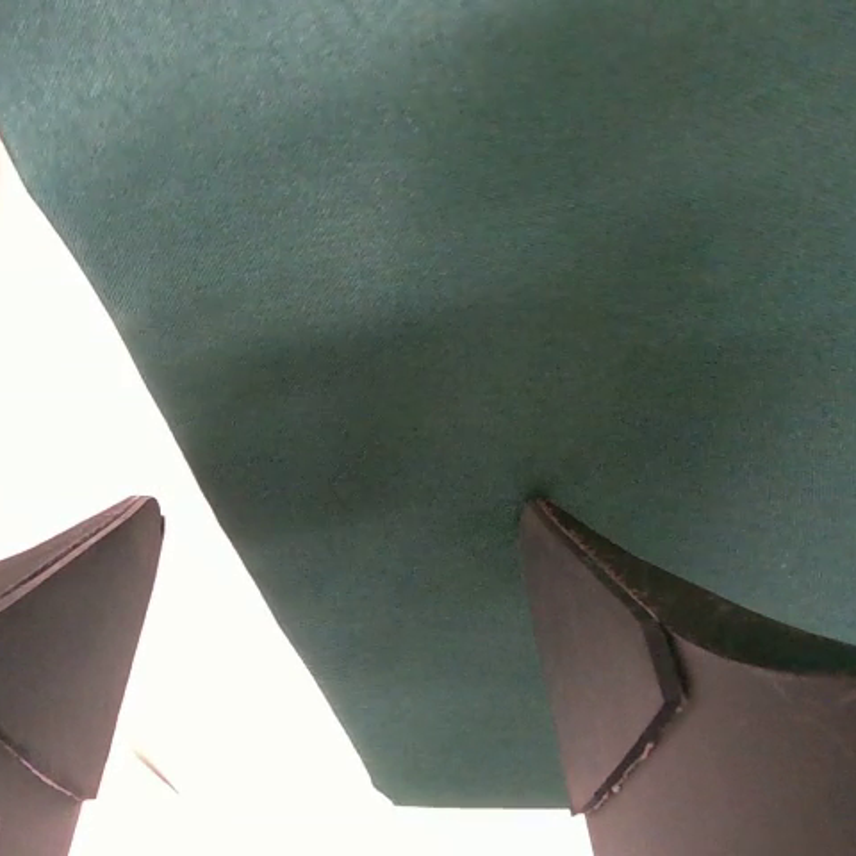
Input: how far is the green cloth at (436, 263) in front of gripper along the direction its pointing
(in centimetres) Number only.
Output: 1.8
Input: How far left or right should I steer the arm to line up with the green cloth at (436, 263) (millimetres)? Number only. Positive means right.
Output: +18
